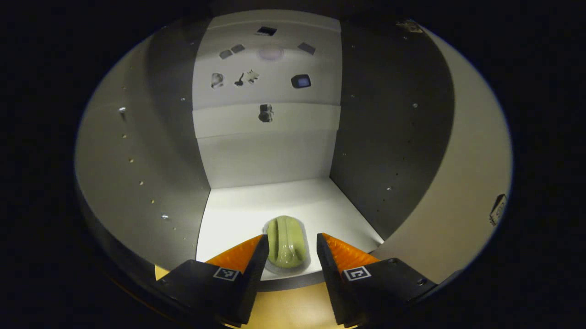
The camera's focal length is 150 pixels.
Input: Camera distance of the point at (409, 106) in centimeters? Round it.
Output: Roughly 14 centimetres
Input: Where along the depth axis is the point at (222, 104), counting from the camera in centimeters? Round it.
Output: Roughly 27 centimetres
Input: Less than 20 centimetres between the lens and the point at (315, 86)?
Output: No
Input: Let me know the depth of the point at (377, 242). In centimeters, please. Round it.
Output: Roughly 21 centimetres
